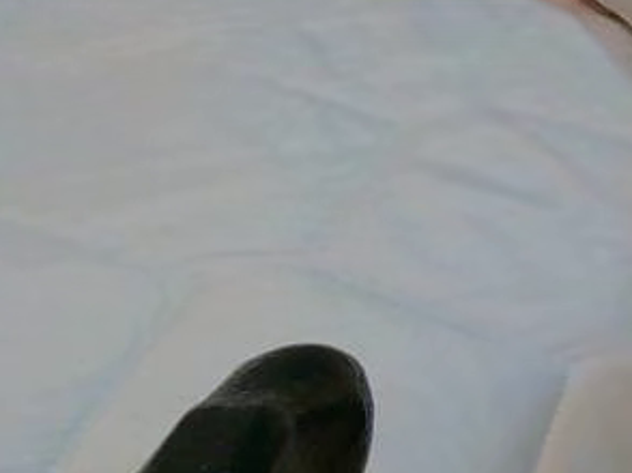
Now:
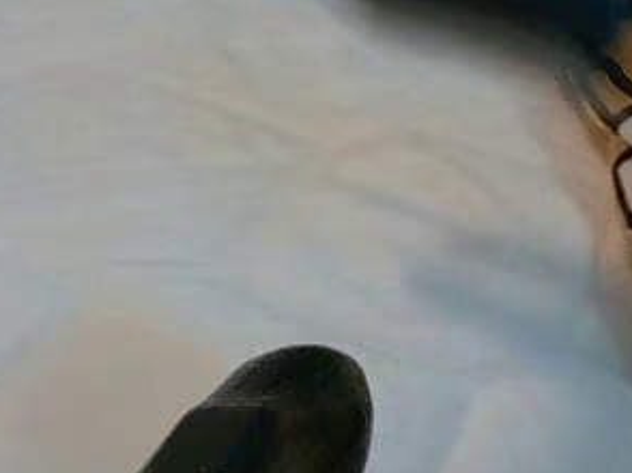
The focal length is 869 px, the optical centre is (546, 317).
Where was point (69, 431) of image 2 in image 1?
hidden
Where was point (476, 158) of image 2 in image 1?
[556, 131]
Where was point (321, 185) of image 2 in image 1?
[406, 167]
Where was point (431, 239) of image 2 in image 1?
[517, 217]
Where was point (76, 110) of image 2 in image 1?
[166, 103]
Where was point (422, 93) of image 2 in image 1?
[498, 67]
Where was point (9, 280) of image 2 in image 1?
[121, 275]
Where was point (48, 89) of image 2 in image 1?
[138, 82]
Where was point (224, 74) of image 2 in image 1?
[304, 57]
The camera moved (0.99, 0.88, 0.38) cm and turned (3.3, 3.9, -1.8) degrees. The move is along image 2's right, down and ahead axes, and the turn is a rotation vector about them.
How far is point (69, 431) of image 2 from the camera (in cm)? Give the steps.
In image 1: hidden, so can't triangulate
Estimated depth: about 23.1 cm
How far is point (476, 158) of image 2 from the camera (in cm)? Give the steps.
In image 1: (556, 131)
Lens distortion: small
With the camera's turn undone = (556, 131) rotated by (-3.3, -3.9, 1.8) degrees = (502, 182)
Parallax in x = 502 - 476 = 26 px
Pixels from centre = 502 - 546 = -44 px
Depth = (focal length * move right - pixels from centre * move ahead) / parallax = (869 * 0.99 - (-44) * 0.38) / 26 = (860.31 - (-16.72)) / 26 = 877.03 / 26 = 33.7 cm
